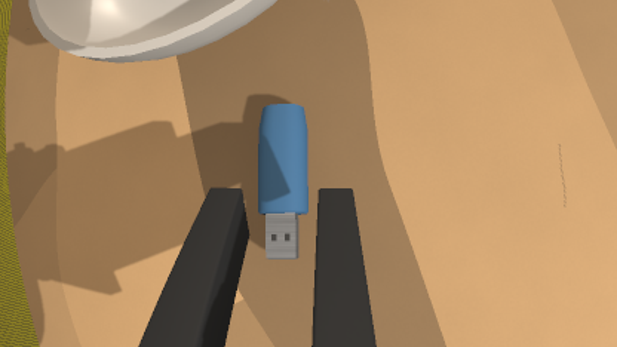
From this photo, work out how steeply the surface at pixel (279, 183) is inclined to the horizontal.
1°.
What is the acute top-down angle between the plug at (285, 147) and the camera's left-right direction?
89°.
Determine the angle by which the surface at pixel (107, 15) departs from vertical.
48°.
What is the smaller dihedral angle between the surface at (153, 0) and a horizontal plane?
0°.
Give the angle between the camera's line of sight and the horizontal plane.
77°.
